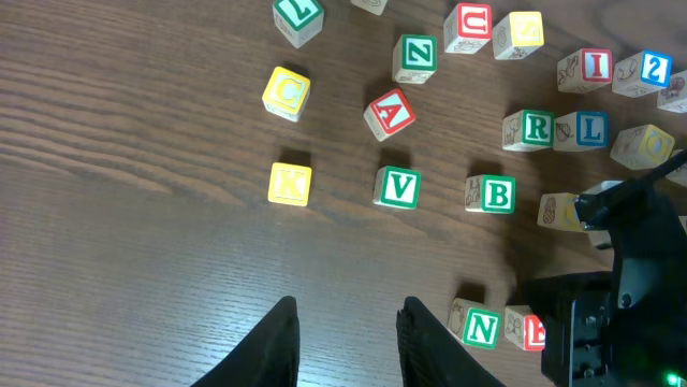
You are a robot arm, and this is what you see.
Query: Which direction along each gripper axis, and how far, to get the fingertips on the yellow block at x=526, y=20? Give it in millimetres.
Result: 155 mm to the right, then 75 mm up, then 261 mm forward
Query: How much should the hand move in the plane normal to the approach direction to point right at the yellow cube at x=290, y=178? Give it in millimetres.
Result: 42 mm to the left, then 35 mm down
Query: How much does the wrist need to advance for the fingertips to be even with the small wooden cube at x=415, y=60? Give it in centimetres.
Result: about 23.1 cm
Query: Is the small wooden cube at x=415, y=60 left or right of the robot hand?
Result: right
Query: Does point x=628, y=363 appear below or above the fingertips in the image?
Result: below
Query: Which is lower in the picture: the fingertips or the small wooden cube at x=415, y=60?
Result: the fingertips
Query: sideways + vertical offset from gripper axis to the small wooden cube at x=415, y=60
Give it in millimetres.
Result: 57 mm to the right, then 45 mm up
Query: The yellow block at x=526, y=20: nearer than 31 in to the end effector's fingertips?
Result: yes
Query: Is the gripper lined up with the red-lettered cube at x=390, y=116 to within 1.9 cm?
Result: no
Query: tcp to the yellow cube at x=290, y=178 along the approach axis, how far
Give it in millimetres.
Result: about 174 mm
